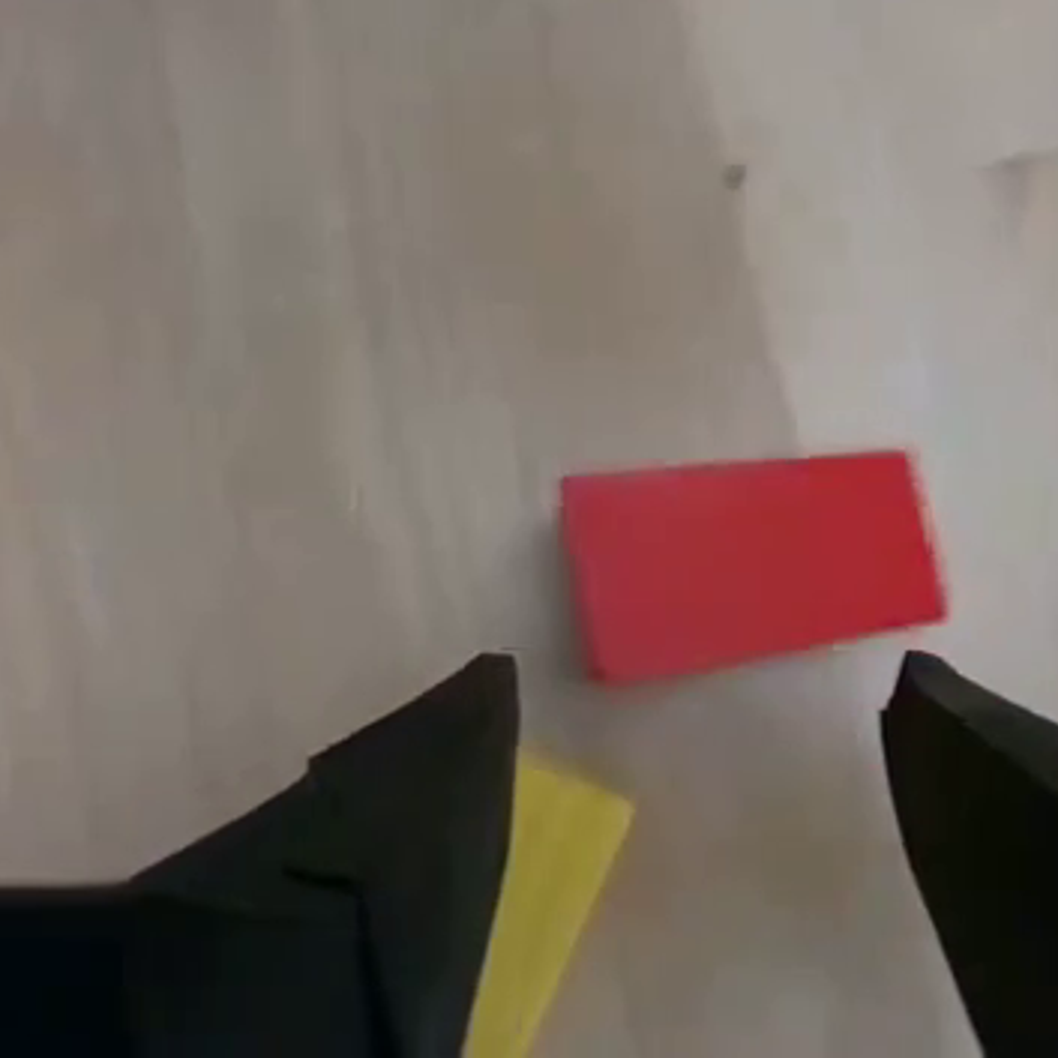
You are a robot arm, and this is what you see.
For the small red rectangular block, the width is 0.030 m.
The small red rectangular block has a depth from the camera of 0.144 m.
